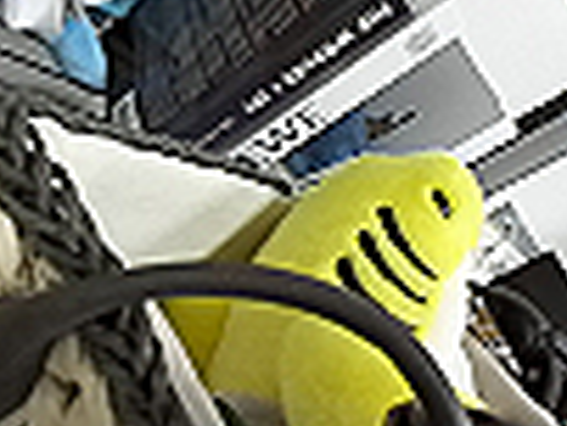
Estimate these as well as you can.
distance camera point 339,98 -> 369 mm, roughly.
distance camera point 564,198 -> 2756 mm, roughly.
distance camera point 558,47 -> 1189 mm, roughly.
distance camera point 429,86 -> 547 mm, roughly.
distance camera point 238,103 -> 348 mm, roughly.
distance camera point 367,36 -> 320 mm, roughly.
